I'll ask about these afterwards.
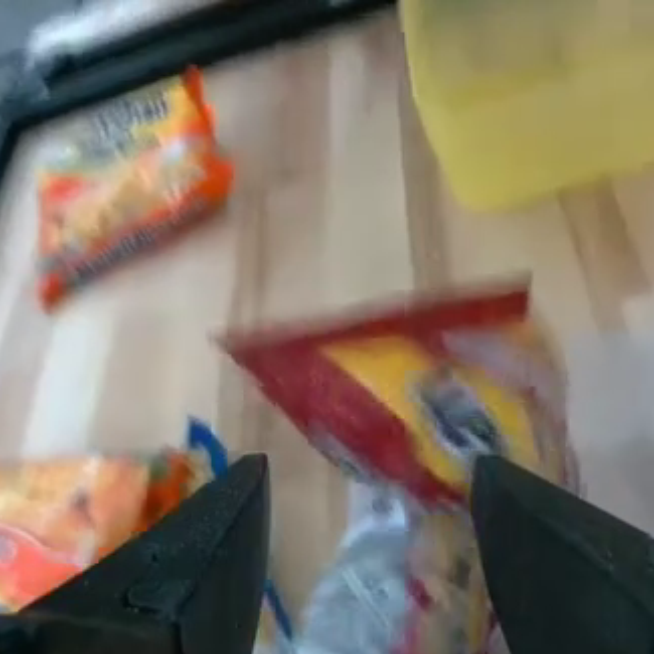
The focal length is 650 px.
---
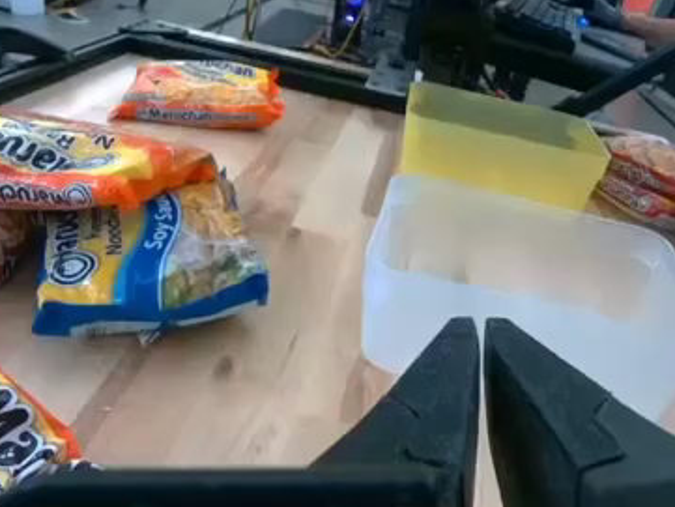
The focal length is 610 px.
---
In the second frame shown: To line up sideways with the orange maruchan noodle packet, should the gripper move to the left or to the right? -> Left.
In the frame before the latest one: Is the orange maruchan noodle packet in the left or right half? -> Left.
